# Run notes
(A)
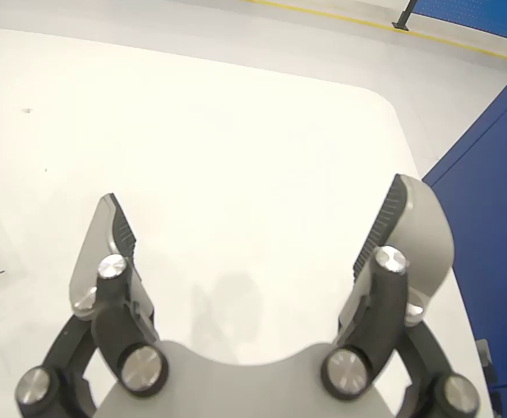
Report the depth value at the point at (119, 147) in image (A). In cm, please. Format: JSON {"result_cm": 29}
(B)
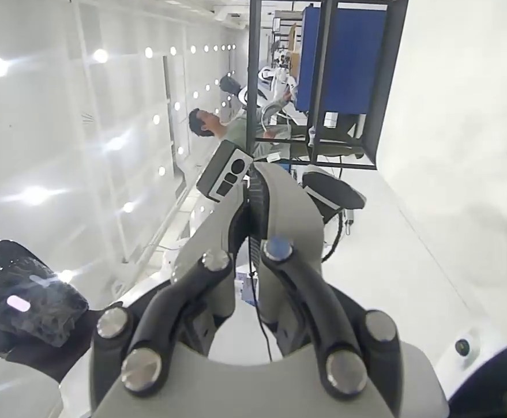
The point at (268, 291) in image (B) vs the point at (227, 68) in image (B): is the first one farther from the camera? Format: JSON {"result": false}
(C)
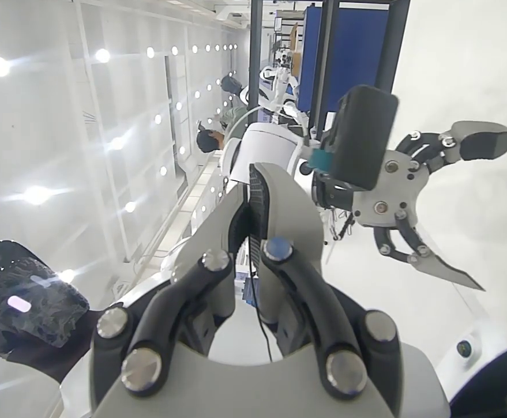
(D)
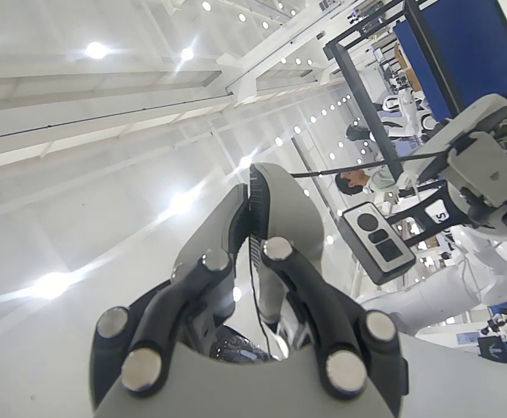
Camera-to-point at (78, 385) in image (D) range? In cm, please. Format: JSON {"result_cm": 336}
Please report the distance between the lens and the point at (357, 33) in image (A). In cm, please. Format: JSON {"result_cm": 235}
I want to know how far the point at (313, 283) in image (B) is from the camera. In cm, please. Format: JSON {"result_cm": 8}
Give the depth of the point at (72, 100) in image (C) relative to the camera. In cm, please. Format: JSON {"result_cm": 379}
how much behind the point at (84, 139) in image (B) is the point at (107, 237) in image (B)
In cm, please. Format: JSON {"result_cm": 73}
